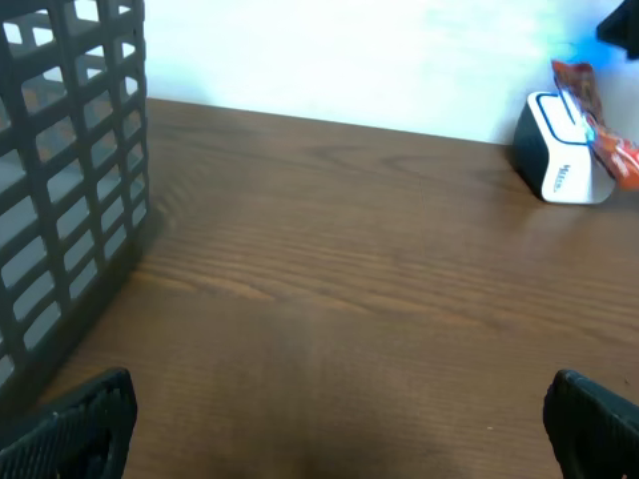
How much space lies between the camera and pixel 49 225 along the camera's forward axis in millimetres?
215

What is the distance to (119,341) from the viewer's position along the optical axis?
11.32 inches

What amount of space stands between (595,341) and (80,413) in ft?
1.155

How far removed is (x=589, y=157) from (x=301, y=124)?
0.349 meters

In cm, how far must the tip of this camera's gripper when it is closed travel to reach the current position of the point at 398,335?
22.4

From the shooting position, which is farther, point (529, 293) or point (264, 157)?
point (264, 157)

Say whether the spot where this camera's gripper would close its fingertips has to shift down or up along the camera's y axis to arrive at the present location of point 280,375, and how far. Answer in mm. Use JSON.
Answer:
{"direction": "down", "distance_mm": 53}

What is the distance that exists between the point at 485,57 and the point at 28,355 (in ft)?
1.808

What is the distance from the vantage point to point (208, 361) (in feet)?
0.920

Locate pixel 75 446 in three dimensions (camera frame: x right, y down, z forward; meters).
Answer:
(-0.045, 0.038, 0.080)

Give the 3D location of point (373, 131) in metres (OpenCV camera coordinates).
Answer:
(0.074, -0.149, 0.591)

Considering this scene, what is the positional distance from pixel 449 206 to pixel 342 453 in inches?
11.48

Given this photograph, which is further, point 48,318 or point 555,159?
point 555,159

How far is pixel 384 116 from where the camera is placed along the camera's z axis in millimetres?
595

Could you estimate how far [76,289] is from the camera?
25.9 cm

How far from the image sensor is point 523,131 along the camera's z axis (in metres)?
0.510

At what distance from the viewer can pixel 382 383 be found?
27.6cm

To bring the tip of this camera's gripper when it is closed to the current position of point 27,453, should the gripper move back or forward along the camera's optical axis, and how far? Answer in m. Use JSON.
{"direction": "back", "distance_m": 0.027}

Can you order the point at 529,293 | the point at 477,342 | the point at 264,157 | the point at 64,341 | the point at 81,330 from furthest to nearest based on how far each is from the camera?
the point at 264,157, the point at 529,293, the point at 477,342, the point at 81,330, the point at 64,341

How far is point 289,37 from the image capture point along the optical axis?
54.8 cm

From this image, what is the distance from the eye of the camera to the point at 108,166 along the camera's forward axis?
0.257 meters

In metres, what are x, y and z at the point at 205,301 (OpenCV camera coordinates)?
(-0.083, 0.045, 0.321)

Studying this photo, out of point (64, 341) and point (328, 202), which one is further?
point (328, 202)

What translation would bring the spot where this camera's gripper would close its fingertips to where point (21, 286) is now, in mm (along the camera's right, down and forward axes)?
(-142, -12, 111)

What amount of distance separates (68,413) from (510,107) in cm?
60.9

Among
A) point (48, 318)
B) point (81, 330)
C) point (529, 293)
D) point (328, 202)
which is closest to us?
point (48, 318)

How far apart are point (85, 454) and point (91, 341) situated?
0.748ft
